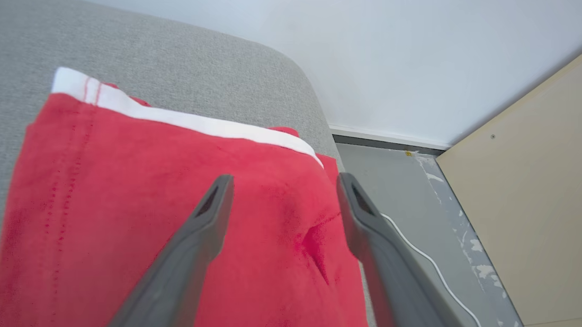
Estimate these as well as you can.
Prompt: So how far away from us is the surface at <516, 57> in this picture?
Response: 63.8 cm, roughly.

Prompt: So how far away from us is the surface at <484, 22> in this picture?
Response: 54.2 cm, roughly.

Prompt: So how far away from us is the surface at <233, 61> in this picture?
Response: 33.3 cm, roughly.

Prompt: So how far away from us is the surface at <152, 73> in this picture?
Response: 25.3 cm, roughly.

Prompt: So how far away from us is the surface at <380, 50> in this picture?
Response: 56.8 cm, roughly.

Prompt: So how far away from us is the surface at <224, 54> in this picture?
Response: 33.1 cm, roughly.

